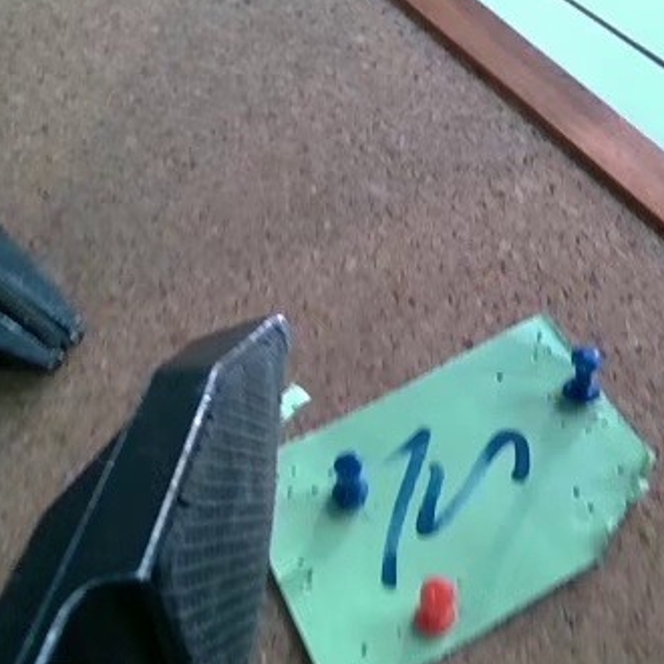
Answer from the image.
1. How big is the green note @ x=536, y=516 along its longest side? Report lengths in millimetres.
78
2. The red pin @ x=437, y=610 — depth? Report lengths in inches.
5.7
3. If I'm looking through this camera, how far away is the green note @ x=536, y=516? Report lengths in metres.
0.158
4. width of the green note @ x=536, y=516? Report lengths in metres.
0.050
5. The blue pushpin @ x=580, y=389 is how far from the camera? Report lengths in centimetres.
17.0
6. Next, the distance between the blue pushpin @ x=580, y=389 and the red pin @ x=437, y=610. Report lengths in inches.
2.2
